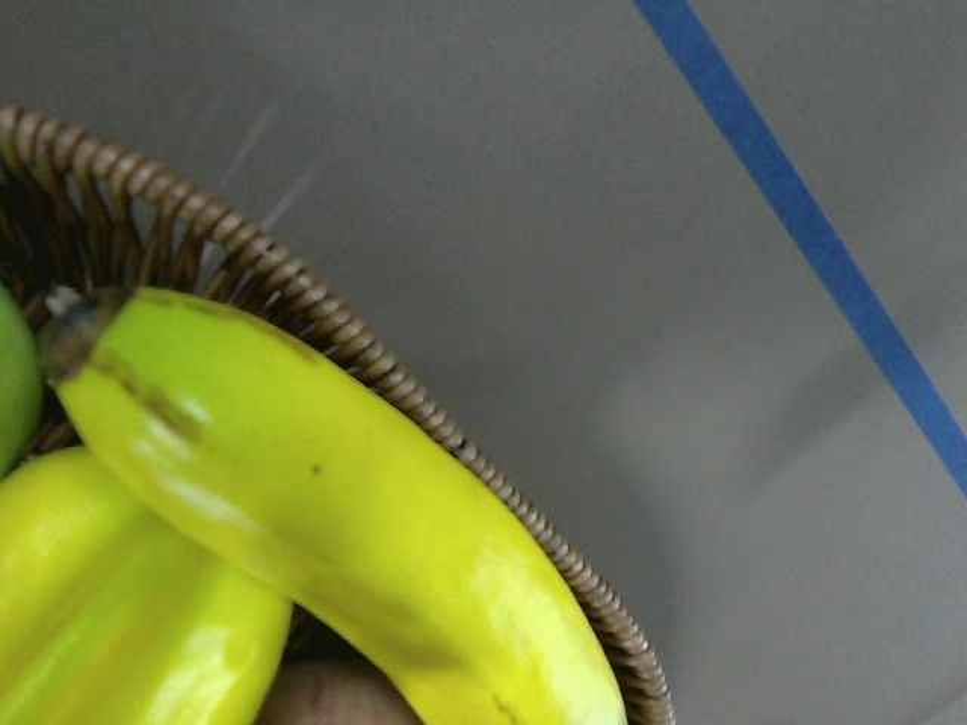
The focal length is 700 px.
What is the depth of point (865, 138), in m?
0.18
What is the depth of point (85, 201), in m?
0.14
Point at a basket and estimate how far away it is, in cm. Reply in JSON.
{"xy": [95, 215], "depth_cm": 13.7}
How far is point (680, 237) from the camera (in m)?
0.19
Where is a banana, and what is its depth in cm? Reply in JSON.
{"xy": [244, 437], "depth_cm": 10.2}
